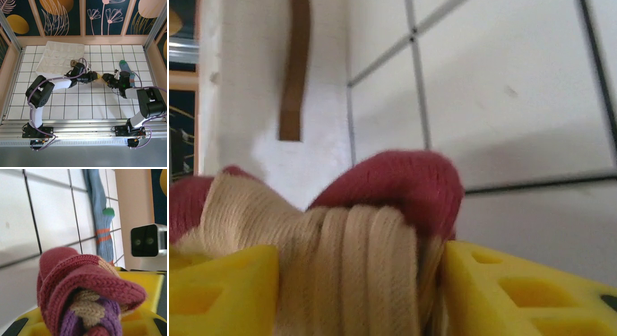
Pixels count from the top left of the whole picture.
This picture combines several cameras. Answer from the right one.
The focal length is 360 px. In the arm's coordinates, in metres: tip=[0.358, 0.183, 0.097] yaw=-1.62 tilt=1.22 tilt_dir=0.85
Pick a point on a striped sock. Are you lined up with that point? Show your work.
Striped sock: at (351, 263)
Going straight down, the gripper lands at: (575, 237)
Offset right in the picture ≈ 0.009 m (as if seen from straight overhead; perspective puts the point's pixel left of the landing spot)
Offset up in the picture ≈ 0.001 m
Picture right, in the arm's axes = (cos(yaw), sin(yaw)) = (cos(-1.62), sin(-1.62)) = (-0.049, -0.999)
Picture up, in the arm's axes = (-sin(yaw), cos(yaw)) = (0.999, -0.049)
Move = offset right × picture right + offset up × picture up = 0.009 × (-0.049, -0.999) + 0.001 × (0.999, -0.049) = (0.001, -0.009) m
Goal = tip + move = (0.358, 0.183) + (0.001, -0.009) = (0.359, 0.174) m
Distance to move = √(0.001² + (-0.009)²) = 0.009 m
Lined up (within 0.02 m)? 0.009 < 0.02, so yes
